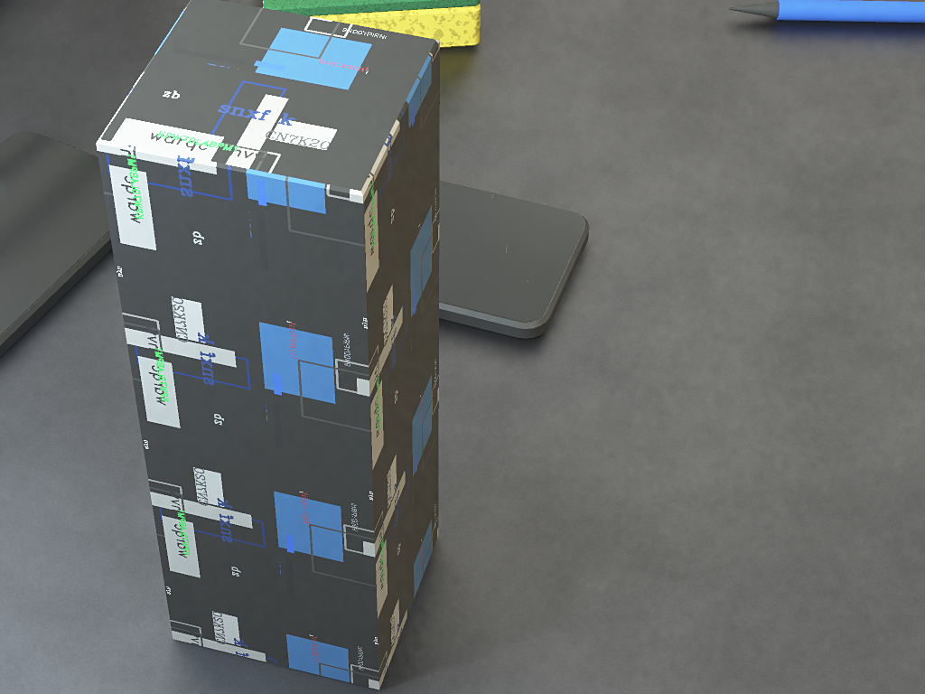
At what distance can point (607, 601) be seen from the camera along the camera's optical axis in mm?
654

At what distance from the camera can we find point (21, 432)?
704 millimetres

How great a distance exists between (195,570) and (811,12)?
417mm

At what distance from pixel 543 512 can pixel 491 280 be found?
0.109m

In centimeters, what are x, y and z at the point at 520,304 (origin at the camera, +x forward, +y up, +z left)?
(74.0, 1.6, -2.2)

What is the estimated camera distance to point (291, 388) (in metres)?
0.538

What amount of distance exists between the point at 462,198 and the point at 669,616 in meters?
0.210

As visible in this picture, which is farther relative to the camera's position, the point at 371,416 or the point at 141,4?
the point at 141,4

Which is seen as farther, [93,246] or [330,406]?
[93,246]

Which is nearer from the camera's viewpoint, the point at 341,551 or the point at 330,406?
the point at 330,406

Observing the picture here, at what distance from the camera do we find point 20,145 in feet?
2.634

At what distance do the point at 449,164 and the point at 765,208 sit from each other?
5.09 inches

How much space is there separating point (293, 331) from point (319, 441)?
4.2 centimetres

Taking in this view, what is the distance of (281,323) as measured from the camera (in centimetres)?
52.1

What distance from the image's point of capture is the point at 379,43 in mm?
523

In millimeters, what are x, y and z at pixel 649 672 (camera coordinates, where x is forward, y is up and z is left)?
(634, -104, -60)

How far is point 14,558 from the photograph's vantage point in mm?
664

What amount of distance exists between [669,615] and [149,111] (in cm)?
25.6

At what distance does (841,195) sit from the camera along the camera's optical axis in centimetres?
79.9

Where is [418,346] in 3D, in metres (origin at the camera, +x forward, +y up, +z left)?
(0.578, 0.000, 0.013)

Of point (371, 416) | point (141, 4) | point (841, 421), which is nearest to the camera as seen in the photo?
point (371, 416)

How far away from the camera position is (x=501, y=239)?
30.15 inches

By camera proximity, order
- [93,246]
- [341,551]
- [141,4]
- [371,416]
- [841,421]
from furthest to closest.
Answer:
[141,4] > [93,246] > [841,421] > [341,551] > [371,416]
